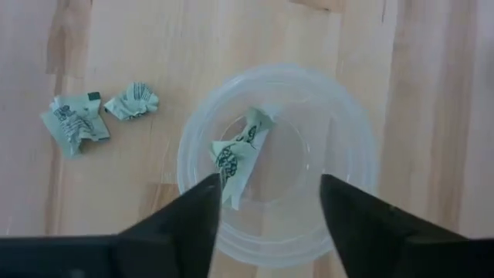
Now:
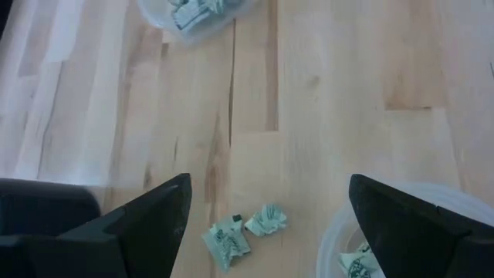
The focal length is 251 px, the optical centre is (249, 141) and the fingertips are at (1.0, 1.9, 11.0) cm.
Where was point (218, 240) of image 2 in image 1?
[62, 117]
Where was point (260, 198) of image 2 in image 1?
[128, 78]
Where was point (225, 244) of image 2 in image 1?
[72, 123]
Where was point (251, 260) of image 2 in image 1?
[109, 148]
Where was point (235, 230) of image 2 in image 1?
[89, 110]
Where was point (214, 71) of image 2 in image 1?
out of view
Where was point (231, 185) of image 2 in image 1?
[89, 57]
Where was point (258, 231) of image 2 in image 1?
[120, 112]
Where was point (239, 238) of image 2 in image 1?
[95, 120]
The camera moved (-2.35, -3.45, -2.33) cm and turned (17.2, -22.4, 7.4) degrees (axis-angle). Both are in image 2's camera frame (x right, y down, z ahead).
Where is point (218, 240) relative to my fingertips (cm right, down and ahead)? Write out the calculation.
In image 1: (62, 117)
Lens distortion: small
With the camera's turn undone = (62, 117) rotated by (-17.2, 22.4, -7.4) degrees = (186, 207)
Shift in y = 207 - 240 = -33 px
Pixels from centre = 207 - 141 = 66 px
Depth = (focal length * move down - pixels from centre * move ahead) / shift = (251 * (-3.45) - 66 * (-2.33)) / (-33) = (-865.95 - (-153.78)) / (-33) = -712.17 / (-33) = 21.6 cm
Right of the camera = (x - centre x) * depth / focal length = (218 - 249) * 21.6 / 251 = -2.7 cm
Down from the camera = (y - centre y) * depth / focal length = (240 - 141) * 21.6 / 251 = 8.5 cm
Offset = (right, down, depth) - fingertips = (-2.7, 8.5, 21.6) - (1.0, 1.9, 11.0) = (-3.7, 6.6, 10.6) cm
Is that point where the fingertips would close? no
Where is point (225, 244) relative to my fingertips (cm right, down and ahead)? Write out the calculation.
In image 1: (72, 123)
Lens distortion: small
With the camera's turn undone = (72, 123) rotated by (-17.2, 22.4, -7.4) degrees = (193, 211)
Shift in y = 211 - 244 = -33 px
Pixels from centre = 211 - 141 = 70 px
Depth = (focal length * move down - pixels from centre * move ahead) / shift = (251 * (-3.45) - 70 * (-2.33)) / (-33) = (-865.95 - (-163.1)) / (-33) = -702.85 / (-33) = 21.3 cm
Right of the camera = (x - centre x) * depth / focal length = (225 - 249) * 21.3 / 251 = -2.0 cm
Down from the camera = (y - centre y) * depth / focal length = (244 - 141) * 21.3 / 251 = 8.7 cm
Offset = (right, down, depth) - fingertips = (-2.0, 8.7, 21.3) - (1.0, 1.9, 11.0) = (-3.0, 6.8, 10.3) cm
Is that point where the fingertips would close? no
